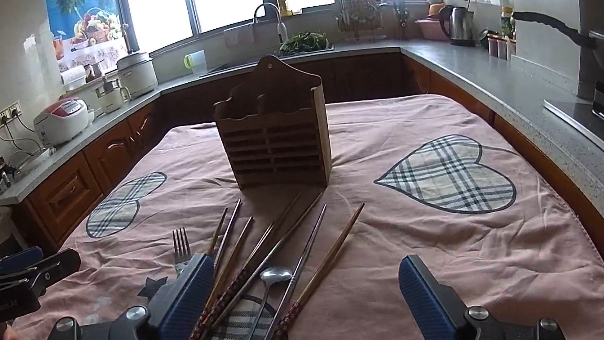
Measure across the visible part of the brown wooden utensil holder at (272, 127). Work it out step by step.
True size ≈ 18.8 cm
Edges: (264, 57), (278, 183)
Size in pixels = √((278 − 264)² + (183 − 57)²) = 127 px
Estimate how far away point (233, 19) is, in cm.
188.6
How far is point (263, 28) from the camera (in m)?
1.711
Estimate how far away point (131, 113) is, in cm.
125.0
